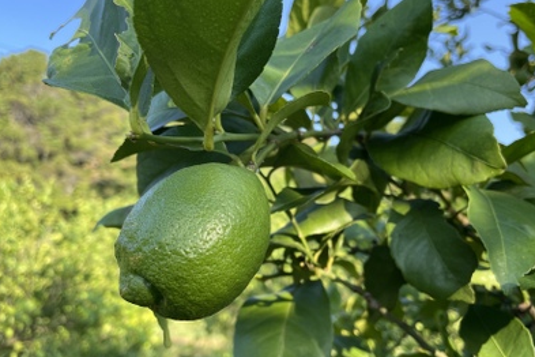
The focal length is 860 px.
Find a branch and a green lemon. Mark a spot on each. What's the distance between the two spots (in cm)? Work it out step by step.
Branch: pixel (404, 327), depth ~ 61.0 cm
Green lemon: pixel (193, 241), depth ~ 38.9 cm
Offset in the image plane ~ 15.3 cm
Depth offset = 61.0 - 38.9 = 22.1 cm
Straight-line distance = sqrt(offset in the image plane**2 + depth offset**2) = sqrt(15.3**2 + 22.1**2) = 26.9 cm
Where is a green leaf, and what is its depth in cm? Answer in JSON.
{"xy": [282, 350], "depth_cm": 53.2}
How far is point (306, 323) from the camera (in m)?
0.545
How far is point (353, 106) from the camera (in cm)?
54.6
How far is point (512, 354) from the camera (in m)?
0.505
